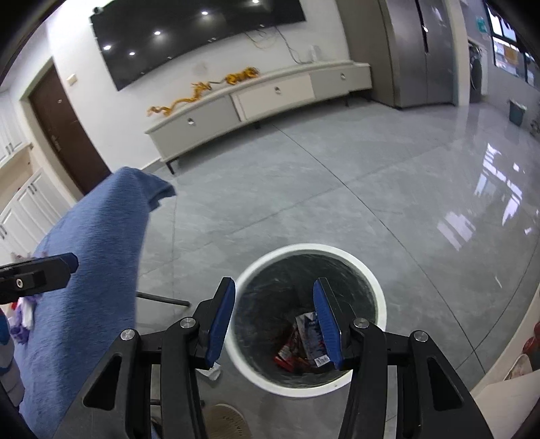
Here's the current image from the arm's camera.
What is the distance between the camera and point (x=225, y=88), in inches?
46.8 inches

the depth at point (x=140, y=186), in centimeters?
38.1 centimeters

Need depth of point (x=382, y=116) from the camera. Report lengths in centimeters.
122.4 centimeters

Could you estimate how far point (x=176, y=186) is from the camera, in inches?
49.4 inches

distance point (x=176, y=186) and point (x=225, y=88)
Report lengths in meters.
0.768 meters

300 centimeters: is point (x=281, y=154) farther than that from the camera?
nope

